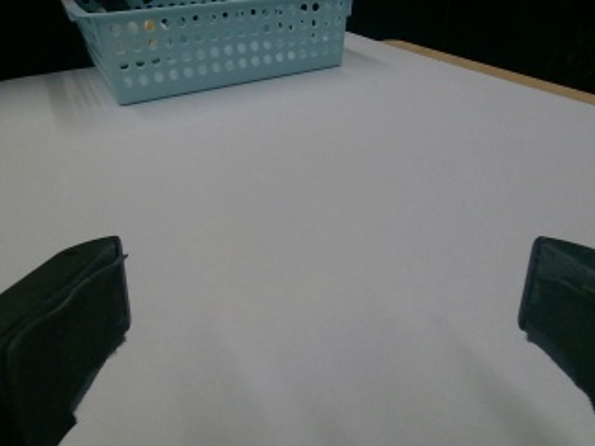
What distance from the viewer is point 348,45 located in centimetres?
56.7

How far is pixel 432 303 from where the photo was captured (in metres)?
0.184

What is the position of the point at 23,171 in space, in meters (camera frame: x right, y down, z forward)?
(-0.192, -0.036, 0.276)

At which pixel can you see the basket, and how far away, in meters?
(212, 43), 0.390 meters

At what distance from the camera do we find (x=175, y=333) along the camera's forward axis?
0.551 feet

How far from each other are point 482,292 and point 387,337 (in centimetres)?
5.5

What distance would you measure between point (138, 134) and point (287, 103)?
14.0cm

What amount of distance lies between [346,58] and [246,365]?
0.452 meters

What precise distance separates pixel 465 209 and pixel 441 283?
7.0 centimetres

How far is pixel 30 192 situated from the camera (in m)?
0.254

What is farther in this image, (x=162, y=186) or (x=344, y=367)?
(x=162, y=186)

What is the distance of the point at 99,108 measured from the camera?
36.8 centimetres

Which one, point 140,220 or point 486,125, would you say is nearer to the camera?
point 140,220

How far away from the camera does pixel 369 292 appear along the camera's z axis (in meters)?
0.189

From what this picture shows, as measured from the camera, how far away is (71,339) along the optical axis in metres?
0.064

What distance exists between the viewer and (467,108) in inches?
14.82

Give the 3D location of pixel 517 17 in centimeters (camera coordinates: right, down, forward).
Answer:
(67.7, -63.2, 124.8)

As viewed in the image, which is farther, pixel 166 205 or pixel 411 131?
pixel 411 131
